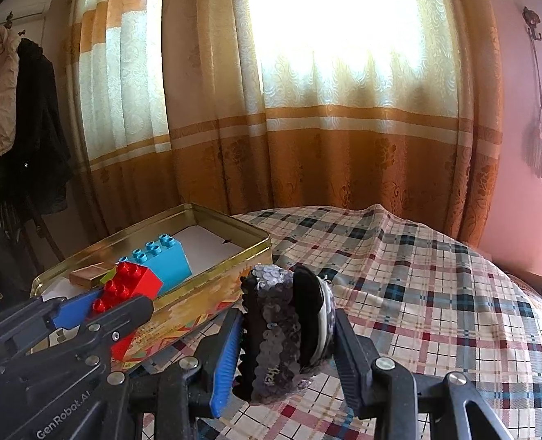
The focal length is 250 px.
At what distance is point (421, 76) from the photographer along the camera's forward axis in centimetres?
49.9

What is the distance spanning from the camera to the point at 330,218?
0.398 metres

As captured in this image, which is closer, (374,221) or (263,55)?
(374,221)

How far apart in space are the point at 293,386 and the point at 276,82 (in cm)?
67.6

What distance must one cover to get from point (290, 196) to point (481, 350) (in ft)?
2.074

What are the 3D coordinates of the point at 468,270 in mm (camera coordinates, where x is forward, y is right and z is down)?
(228, 236, 52)

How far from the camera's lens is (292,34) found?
1.791ft

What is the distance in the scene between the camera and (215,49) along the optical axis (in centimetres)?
64.7

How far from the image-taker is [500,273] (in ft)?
0.678

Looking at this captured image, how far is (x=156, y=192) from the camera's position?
39.17 inches

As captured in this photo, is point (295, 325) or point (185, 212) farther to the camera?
point (185, 212)

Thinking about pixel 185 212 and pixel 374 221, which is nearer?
pixel 374 221

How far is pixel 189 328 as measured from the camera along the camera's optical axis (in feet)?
0.692

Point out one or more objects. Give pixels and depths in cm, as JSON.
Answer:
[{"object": "black sequinned hair accessory", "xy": [282, 328], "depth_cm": 10.1}]

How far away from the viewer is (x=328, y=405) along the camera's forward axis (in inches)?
5.37

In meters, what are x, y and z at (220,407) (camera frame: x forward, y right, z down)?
(0.060, -0.017, 0.056)

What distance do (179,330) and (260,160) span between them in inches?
22.92

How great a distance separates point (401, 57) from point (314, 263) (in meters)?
0.569
